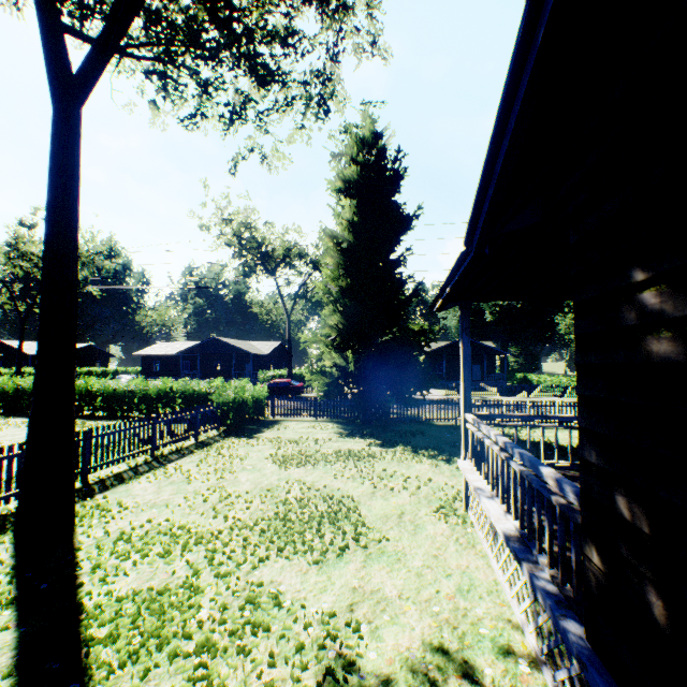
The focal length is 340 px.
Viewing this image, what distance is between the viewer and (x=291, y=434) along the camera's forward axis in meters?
15.2

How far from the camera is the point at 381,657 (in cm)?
364

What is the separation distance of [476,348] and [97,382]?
39.6 metres

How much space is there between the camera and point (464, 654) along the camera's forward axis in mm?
3684

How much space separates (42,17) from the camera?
7.28 m

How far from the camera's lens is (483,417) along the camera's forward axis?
7340 millimetres

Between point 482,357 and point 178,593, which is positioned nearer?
point 178,593

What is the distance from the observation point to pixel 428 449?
1236 cm

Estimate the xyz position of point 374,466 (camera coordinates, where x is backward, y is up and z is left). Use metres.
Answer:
(-10.33, -3.70, -0.92)

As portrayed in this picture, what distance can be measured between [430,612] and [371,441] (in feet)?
30.4

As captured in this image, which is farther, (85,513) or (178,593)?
(85,513)

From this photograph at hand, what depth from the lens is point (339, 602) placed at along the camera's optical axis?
4.47m

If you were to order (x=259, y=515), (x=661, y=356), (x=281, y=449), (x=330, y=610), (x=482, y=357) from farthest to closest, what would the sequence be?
(x=482, y=357) > (x=281, y=449) > (x=259, y=515) > (x=330, y=610) > (x=661, y=356)

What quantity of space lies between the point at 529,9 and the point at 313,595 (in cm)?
612

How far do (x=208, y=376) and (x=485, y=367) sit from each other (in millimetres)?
39006

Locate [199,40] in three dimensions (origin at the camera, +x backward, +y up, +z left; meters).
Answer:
(-6.61, 5.84, 2.78)

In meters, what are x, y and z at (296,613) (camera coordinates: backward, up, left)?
(-4.27, -3.36, 0.58)

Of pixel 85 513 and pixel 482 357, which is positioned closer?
pixel 85 513

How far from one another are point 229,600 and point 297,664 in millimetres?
1444

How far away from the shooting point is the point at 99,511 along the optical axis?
719 centimetres

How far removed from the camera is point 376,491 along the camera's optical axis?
8.42 m

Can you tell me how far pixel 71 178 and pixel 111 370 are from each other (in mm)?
64497

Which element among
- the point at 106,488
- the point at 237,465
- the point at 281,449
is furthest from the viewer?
the point at 281,449
